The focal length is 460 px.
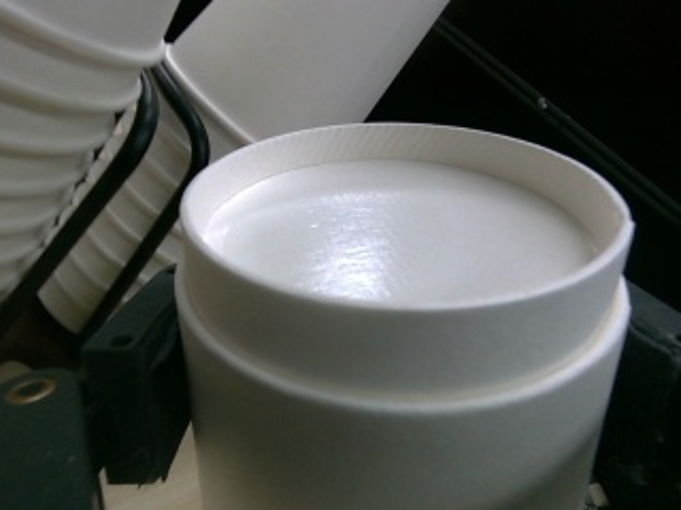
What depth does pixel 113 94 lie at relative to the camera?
0.121 meters

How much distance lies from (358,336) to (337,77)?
0.141 m

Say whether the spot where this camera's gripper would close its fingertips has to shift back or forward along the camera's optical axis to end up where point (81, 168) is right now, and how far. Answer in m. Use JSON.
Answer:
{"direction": "forward", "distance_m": 0.023}

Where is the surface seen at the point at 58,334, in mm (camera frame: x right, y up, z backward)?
(-121, -34, -195)

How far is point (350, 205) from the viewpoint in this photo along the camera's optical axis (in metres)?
0.092

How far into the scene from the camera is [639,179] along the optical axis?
3.382 ft

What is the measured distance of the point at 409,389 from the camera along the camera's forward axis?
54mm

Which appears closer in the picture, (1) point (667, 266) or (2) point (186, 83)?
(2) point (186, 83)

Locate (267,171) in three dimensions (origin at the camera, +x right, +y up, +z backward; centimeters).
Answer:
(-1.6, 1.8, -9.8)

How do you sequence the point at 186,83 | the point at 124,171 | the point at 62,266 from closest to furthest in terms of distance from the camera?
the point at 124,171, the point at 186,83, the point at 62,266

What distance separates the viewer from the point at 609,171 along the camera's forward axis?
105.9 cm

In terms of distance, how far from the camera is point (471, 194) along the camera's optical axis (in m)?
0.095

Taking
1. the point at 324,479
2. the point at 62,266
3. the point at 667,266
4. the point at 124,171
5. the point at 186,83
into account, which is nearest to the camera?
the point at 324,479

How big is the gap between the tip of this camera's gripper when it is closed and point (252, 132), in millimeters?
87

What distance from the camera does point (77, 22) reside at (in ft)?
0.320

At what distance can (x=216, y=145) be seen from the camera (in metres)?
0.170

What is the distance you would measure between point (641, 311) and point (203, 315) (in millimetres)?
67

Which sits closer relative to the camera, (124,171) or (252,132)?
(124,171)

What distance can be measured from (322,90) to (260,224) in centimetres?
10.1

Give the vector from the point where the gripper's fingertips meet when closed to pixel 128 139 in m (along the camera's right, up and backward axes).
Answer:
(-0.071, 0.042, -0.022)

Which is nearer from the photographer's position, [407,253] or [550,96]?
[407,253]

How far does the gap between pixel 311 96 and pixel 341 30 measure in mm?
25

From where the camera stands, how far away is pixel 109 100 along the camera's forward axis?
0.120m

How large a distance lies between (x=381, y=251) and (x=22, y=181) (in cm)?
9.9

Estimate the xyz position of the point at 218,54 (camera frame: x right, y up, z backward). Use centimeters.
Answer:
(-4.5, 7.3, -16.7)

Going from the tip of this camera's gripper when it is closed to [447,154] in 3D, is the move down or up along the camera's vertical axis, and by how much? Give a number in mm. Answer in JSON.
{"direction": "up", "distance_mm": 31}

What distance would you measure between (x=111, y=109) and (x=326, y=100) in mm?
79
